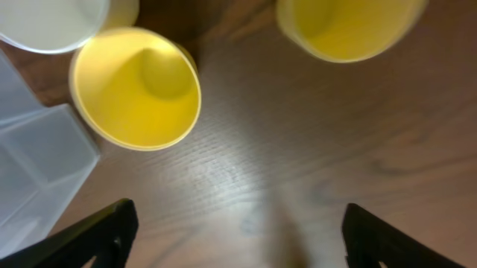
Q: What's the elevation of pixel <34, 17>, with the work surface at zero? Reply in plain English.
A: Measured up from the work surface, pixel <34, 17> is at 6.7 centimeters.
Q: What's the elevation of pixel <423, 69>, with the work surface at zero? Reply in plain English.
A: Pixel <423, 69> is 0.0 centimeters above the work surface.
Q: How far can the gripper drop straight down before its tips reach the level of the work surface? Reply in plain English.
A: To bring its tips level with the work surface, the hand must descend 15.7 centimeters.
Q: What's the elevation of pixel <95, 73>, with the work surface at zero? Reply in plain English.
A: Pixel <95, 73> is 6.3 centimeters above the work surface.
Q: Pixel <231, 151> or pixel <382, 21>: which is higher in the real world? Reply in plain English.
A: The one that's higher is pixel <382, 21>.
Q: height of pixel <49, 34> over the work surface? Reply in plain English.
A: Relative to the work surface, the height of pixel <49, 34> is 7.3 centimeters.
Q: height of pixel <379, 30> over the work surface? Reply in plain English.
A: Relative to the work surface, the height of pixel <379, 30> is 7.3 centimeters.
